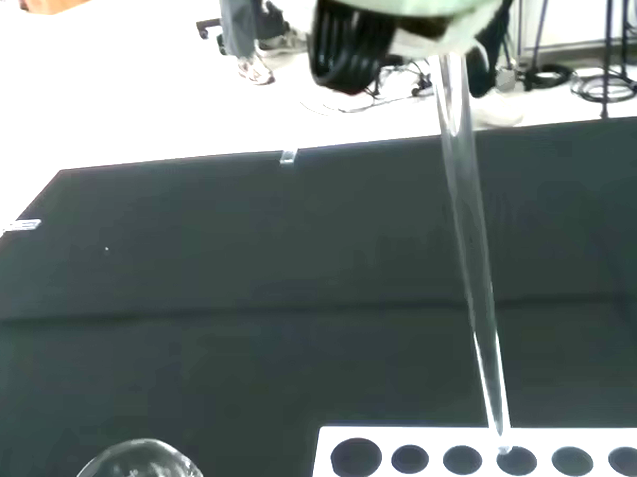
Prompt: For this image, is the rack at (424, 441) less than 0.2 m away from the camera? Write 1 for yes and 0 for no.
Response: 0

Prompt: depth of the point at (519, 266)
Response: Approximately 0.612 m

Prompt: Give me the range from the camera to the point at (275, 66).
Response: Approximately 3.252 m

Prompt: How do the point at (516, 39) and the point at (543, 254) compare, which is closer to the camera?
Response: The point at (543, 254)

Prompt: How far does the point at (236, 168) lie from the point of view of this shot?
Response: Approximately 0.871 m

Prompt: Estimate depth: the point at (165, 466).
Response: Approximately 0.393 m

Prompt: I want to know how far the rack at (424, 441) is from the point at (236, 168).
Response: Approximately 0.570 m

